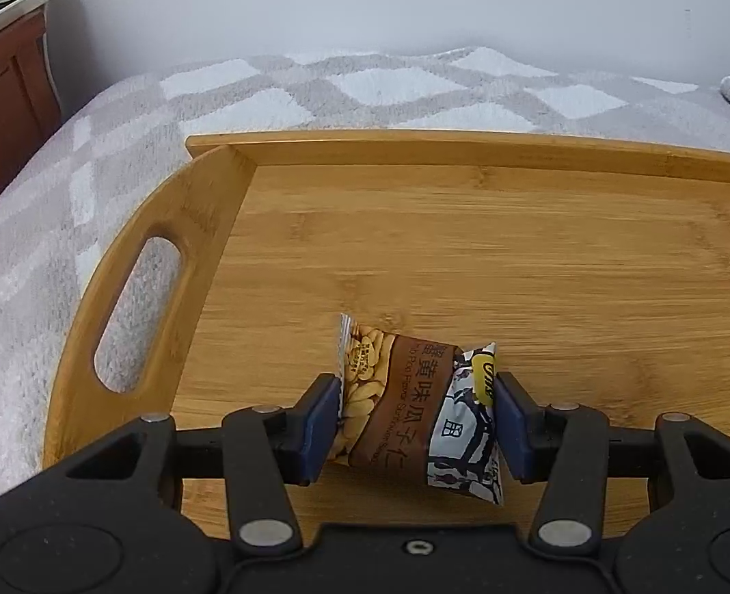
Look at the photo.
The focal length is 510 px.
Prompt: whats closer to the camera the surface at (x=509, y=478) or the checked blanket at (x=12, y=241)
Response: surface at (x=509, y=478)

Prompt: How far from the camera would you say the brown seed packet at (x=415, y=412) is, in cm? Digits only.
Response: 14.5

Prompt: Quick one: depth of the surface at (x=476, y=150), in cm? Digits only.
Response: 26.2

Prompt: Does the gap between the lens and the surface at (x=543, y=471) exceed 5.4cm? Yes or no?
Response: Yes.

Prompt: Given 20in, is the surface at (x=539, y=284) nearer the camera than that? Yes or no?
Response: Yes.

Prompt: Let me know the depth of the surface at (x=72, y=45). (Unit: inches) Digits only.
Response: 19.3

